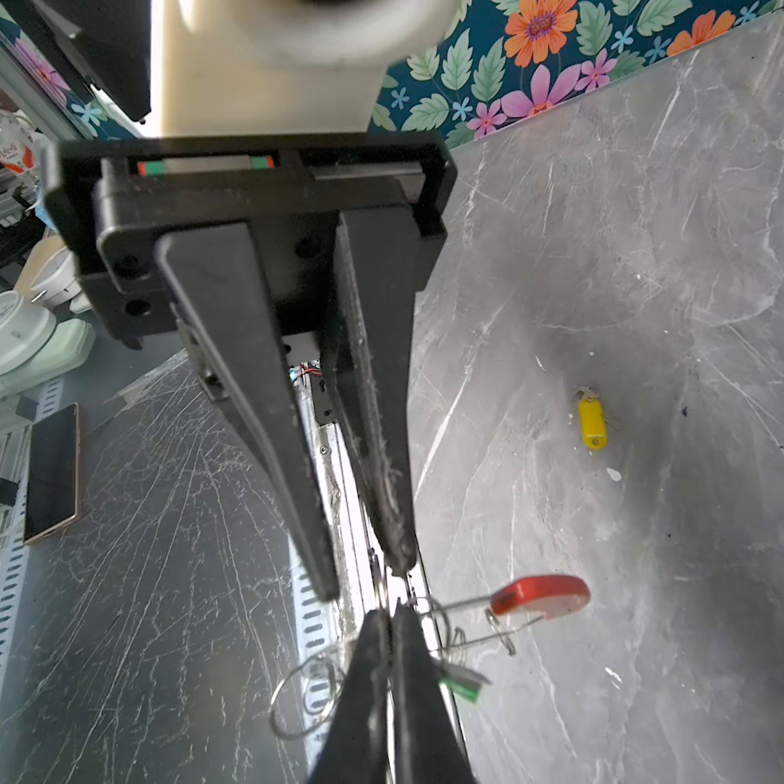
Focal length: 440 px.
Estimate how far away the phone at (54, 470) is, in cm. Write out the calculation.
Physical size ≈ 15.9 cm
Endpoints: (51, 532), (57, 411)
Size in the image = sqrt((57 - 51)^2 + (532 - 411)^2) = 121 px
Distance = focal length * physical size / size in the image = 440 * 15.9 / 121 = 57.8 cm
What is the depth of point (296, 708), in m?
0.38
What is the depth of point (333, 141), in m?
0.12
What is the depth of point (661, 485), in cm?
38.5
